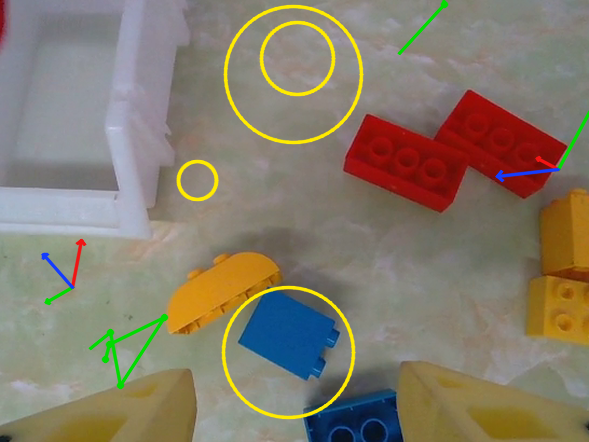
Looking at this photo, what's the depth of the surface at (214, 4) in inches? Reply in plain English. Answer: Close to 11.8 inches.
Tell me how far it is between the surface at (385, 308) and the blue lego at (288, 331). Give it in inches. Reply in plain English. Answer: roughly 2.5 inches
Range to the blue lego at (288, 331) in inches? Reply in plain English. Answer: That's 8.2 inches.
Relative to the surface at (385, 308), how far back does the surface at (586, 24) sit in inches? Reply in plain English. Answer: Depth difference is 1.8 inches.
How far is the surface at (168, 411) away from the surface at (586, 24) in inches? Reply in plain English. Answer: It's about 13.6 inches.
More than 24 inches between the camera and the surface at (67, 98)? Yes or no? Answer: No.
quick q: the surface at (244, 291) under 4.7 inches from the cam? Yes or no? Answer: No.
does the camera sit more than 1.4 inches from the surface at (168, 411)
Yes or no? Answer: Yes.
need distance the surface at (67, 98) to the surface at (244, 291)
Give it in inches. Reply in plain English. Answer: I get 7.3 inches.
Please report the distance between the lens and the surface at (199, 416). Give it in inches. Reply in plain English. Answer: About 8.9 inches from the camera.
